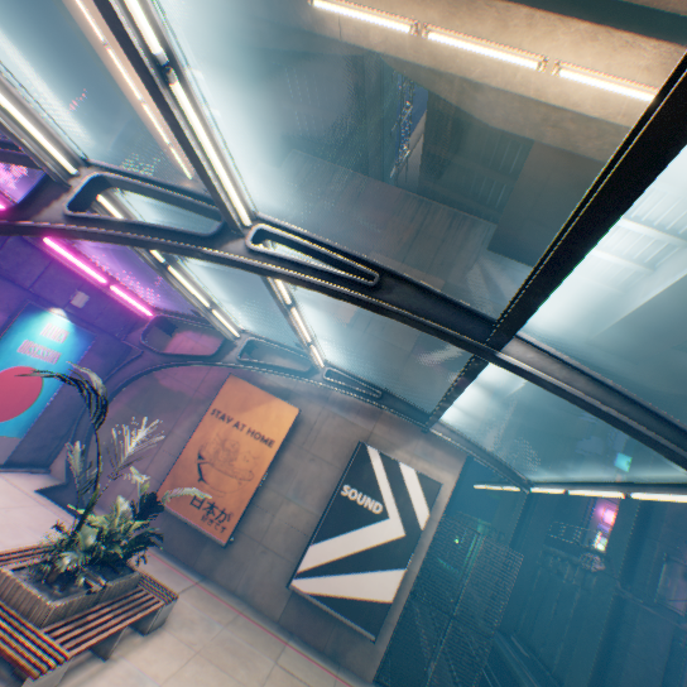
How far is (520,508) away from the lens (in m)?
28.8

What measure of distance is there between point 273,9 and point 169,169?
15718 millimetres

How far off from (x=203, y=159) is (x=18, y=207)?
3592 millimetres

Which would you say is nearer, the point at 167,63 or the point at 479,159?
the point at 167,63

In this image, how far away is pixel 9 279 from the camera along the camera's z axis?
9.98 meters

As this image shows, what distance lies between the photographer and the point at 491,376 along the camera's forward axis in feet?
43.8

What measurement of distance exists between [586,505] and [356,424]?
28012 millimetres

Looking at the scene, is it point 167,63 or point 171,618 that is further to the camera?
point 171,618

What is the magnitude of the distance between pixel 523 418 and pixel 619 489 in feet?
80.2

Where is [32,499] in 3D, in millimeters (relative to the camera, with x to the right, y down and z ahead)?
(-8476, 4250, 11344)

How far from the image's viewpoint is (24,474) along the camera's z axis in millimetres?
12632

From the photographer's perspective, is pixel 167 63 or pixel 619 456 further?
pixel 619 456

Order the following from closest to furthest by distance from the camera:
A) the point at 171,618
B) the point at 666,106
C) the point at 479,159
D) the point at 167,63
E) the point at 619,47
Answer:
the point at 666,106 < the point at 167,63 < the point at 619,47 < the point at 171,618 < the point at 479,159

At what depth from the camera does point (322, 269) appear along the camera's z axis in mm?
5181

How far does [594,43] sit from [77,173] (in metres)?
8.32

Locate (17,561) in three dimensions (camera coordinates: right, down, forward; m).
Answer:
(-5.81, 3.88, 7.43)

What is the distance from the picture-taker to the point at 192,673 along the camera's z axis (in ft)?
25.9

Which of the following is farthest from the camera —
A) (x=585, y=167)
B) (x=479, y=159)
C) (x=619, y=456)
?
(x=619, y=456)

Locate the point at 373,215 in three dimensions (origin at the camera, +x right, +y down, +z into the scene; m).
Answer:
(1.19, -5.04, 15.79)

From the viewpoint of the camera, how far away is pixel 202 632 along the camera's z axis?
30.8 ft

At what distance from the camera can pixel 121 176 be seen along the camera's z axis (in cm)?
607

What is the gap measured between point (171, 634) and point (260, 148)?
1586 centimetres

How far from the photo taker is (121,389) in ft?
42.4
